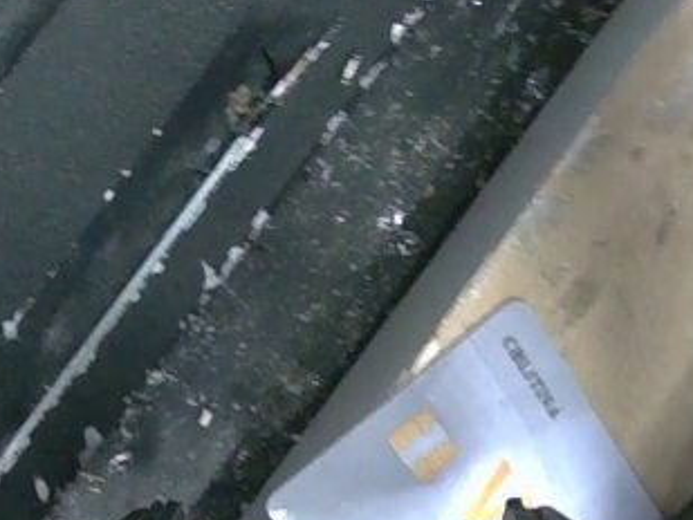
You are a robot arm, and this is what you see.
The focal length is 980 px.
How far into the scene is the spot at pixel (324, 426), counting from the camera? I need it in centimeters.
~16.3cm

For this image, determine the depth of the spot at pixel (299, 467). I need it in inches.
~6.3in

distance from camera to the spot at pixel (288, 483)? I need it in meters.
~0.157m

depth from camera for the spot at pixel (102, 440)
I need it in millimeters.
~141mm

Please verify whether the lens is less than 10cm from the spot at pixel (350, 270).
No

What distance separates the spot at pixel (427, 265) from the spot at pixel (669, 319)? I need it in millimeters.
~44mm

